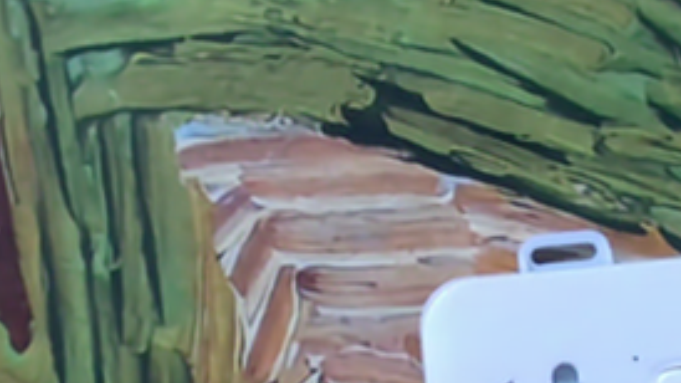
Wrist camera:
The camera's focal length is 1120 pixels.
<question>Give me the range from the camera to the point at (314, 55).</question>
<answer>About 26.7 centimetres.</answer>
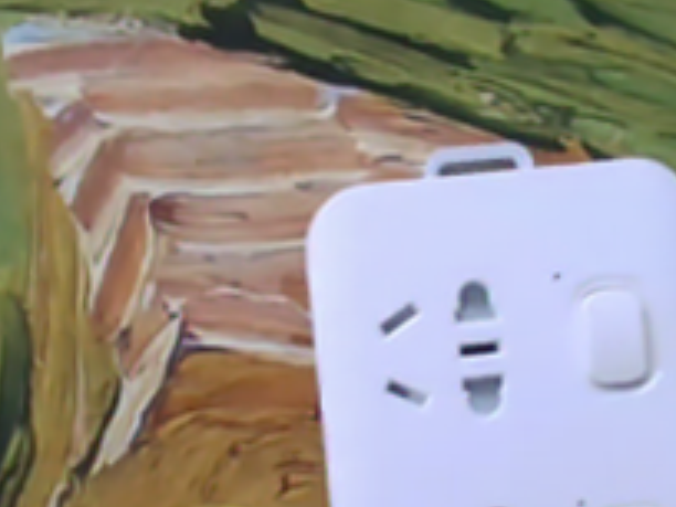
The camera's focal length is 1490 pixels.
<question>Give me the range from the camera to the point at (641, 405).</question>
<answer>About 26.6 centimetres.</answer>
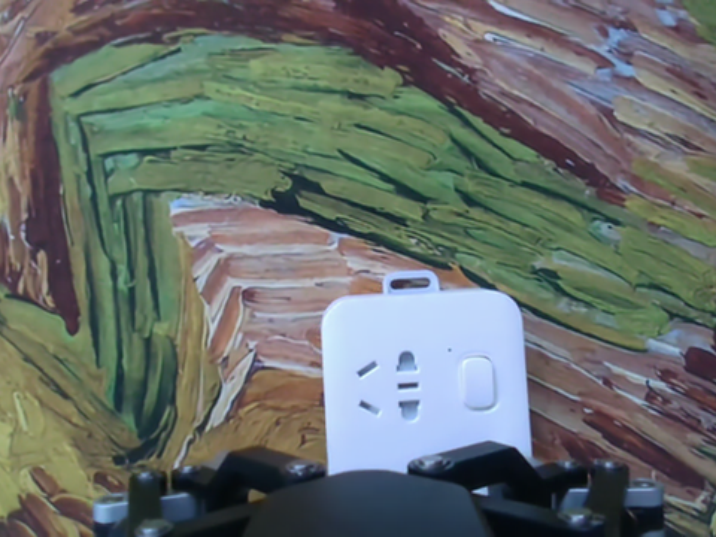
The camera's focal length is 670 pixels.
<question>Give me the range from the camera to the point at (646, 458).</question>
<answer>About 26.8 centimetres.</answer>
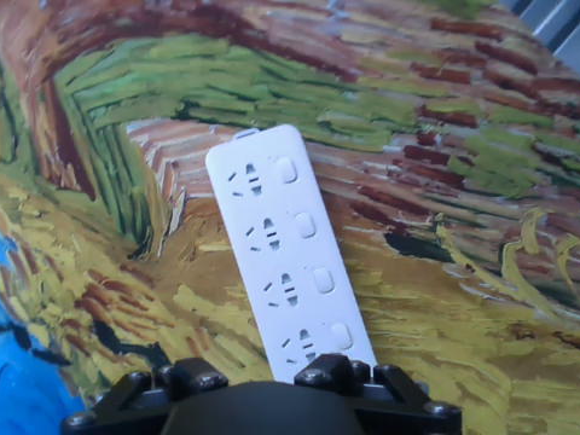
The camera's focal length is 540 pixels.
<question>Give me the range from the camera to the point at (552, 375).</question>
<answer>About 42.4 centimetres.</answer>
